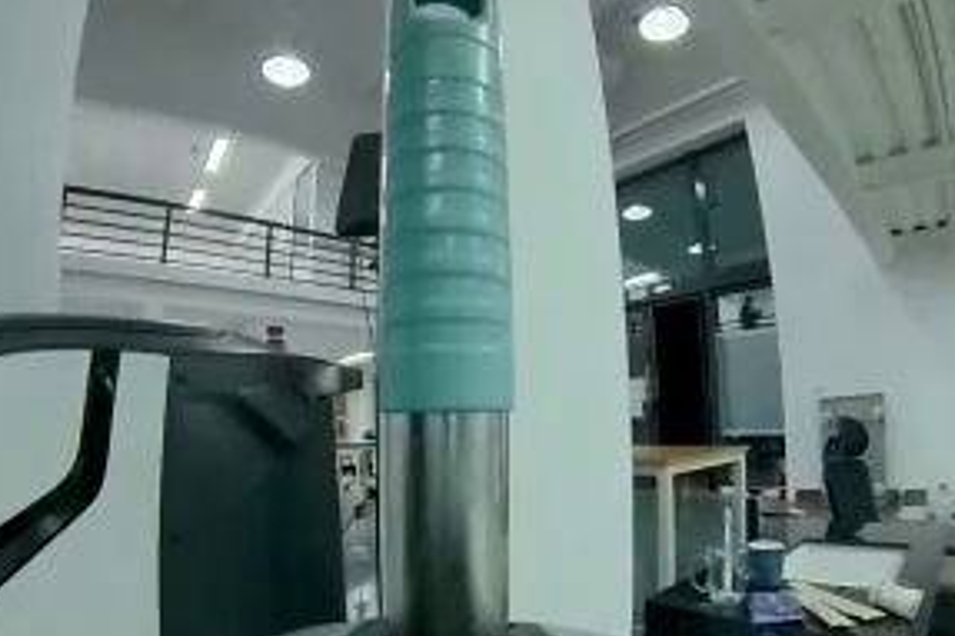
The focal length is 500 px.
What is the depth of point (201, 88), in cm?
548.4
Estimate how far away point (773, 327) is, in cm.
539.5
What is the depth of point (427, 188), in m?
0.098
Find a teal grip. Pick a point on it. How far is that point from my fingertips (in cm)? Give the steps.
Where the fingertips would meet: pixel (425, 609), depth ≈ 10.7 cm
Teal grip: pixel (444, 178), depth ≈ 9.7 cm
Ahead = object depth - fingertip depth = 9.7 - 10.7 = -1.0 cm
Right of the fingertips ≈ 0.4 cm
Down from the fingertips ≈ -9.2 cm
Distance = √(ahead² + right² + down²) = √((-1.0)² + 0.4² + (-9.2)²) = 9.3 cm
